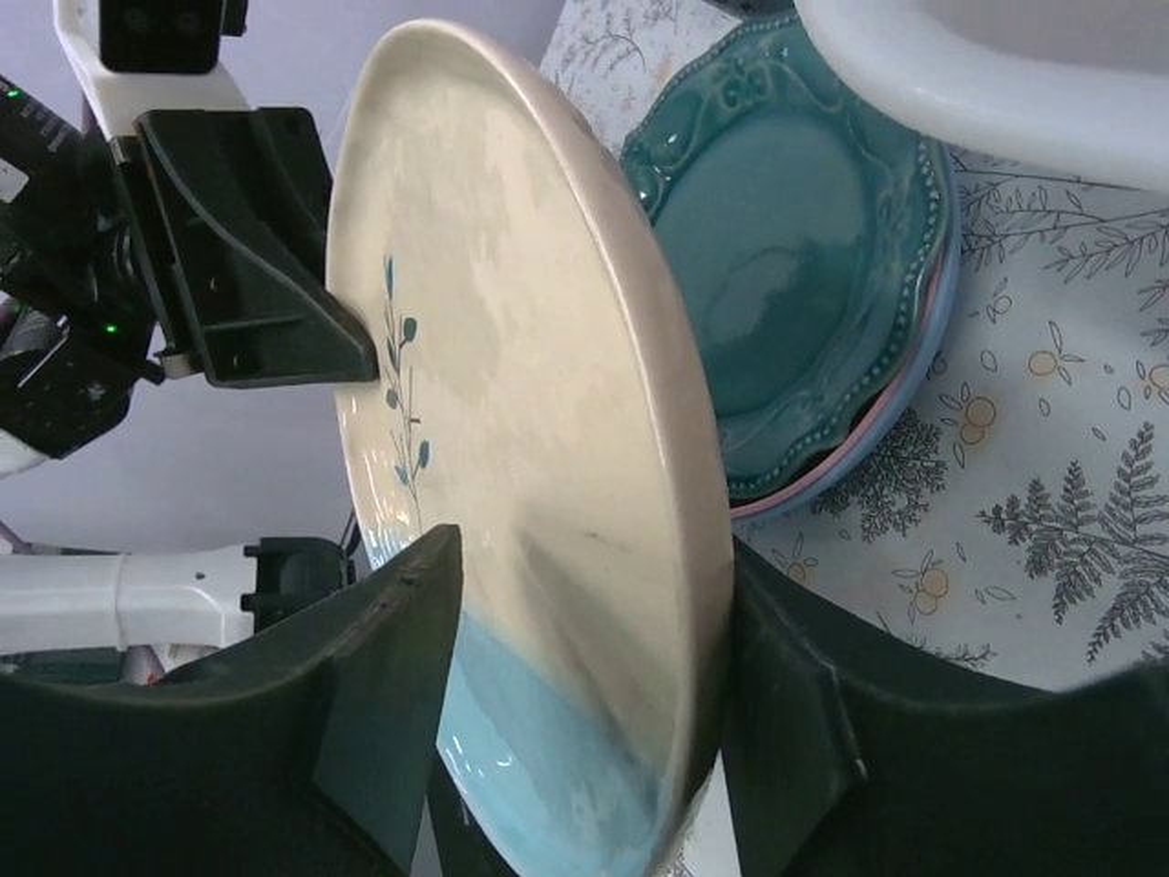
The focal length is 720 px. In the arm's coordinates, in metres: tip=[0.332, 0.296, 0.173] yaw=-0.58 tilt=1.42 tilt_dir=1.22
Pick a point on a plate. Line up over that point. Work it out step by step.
Plate: at (537, 419)
Where the gripper would land: (578, 538)
Gap right in the image ≈ 0.007 m, after correcting for the viewing angle (in raw pixels, the point is left of the landing spot)
Gap up in the image ≈ 0.020 m
Image right, in the arm's axes = (cos(yaw), sin(yaw)) = (cos(-0.58), sin(-0.58)) = (0.836, -0.548)
Image up, in the arm's axes = (-sin(yaw), cos(yaw)) = (0.548, 0.836)
Move = gap right × image right + gap up × image up = 0.007 × (0.836, -0.548) + 0.020 × (0.548, 0.836) = (0.017, 0.013) m
Target = tip + move = (0.332, 0.296) + (0.017, 0.013) = (0.349, 0.309) m
Length of the move = √(0.017² + 0.013²) = 0.021 m
Lined up before the move (within 0.02 m)? 0.021 ≥ 0.02, so no
